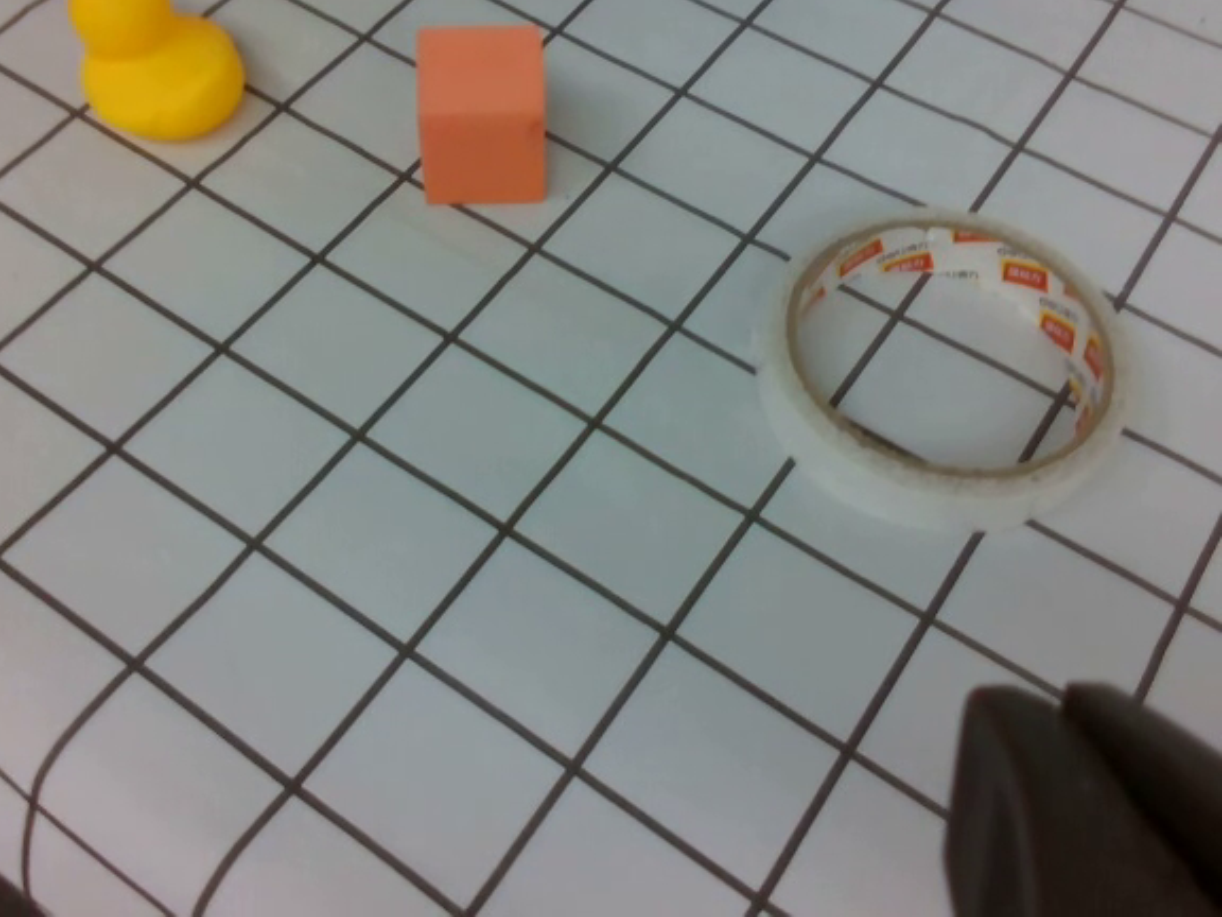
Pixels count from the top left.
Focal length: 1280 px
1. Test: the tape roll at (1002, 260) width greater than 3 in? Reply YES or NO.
YES
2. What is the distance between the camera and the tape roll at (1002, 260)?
The tape roll at (1002, 260) is at a depth of 36.5 cm.
